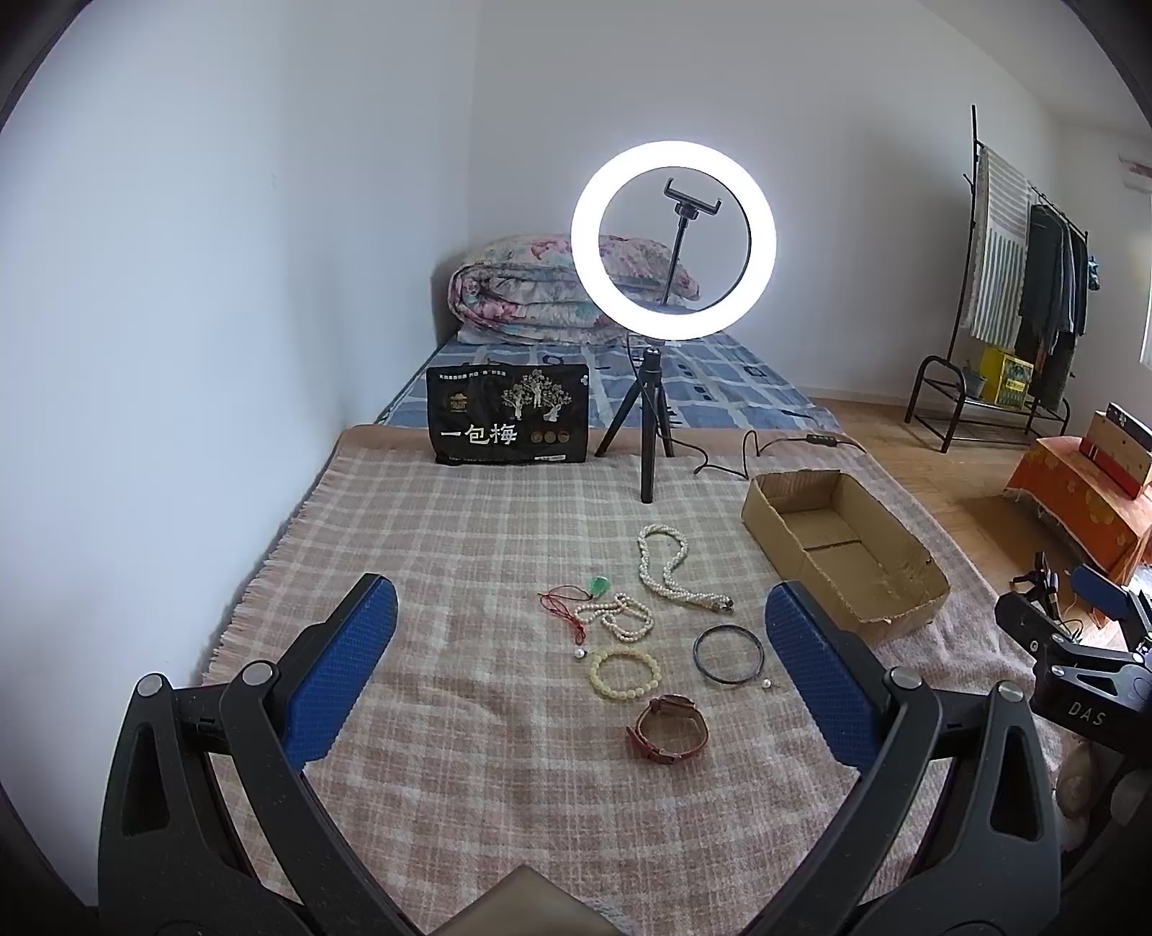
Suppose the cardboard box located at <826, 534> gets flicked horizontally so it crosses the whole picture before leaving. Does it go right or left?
left
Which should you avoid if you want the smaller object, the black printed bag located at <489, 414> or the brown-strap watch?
the black printed bag
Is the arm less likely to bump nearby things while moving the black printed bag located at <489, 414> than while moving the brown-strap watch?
no
